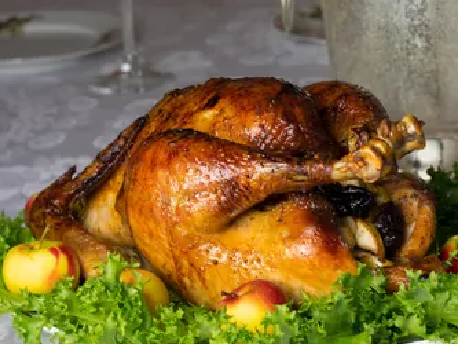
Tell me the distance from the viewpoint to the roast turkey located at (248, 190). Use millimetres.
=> Around 1230 millimetres.
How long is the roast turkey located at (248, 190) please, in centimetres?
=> Somewhere around 25.4 centimetres.
